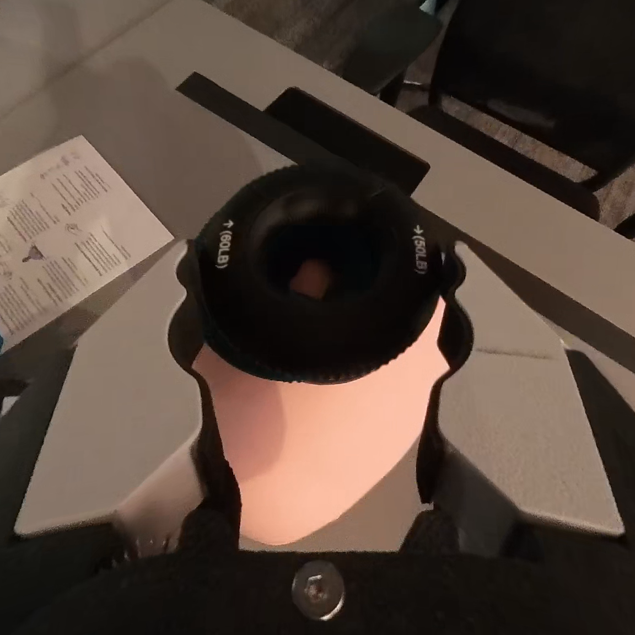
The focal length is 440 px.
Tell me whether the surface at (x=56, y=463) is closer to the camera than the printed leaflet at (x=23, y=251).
Yes.

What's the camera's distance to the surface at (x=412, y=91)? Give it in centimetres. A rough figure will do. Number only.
163

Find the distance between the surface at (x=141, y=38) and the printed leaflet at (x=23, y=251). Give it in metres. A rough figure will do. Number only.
0.40

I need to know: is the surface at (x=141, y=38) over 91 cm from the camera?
No.

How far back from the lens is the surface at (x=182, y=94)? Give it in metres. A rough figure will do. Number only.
0.64

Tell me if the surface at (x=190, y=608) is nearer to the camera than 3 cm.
No.

